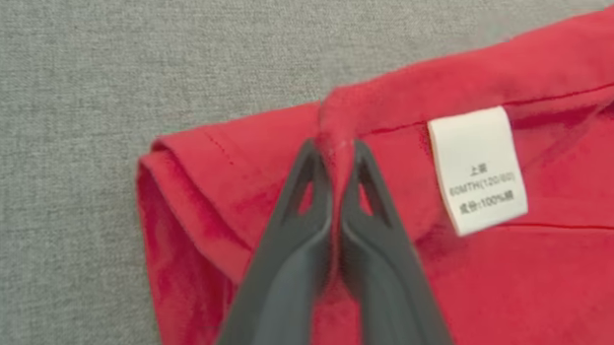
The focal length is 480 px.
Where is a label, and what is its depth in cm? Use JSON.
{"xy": [471, 138], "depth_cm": 13.2}
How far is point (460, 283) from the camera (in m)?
0.161
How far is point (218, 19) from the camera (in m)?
0.193
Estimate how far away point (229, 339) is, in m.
0.061
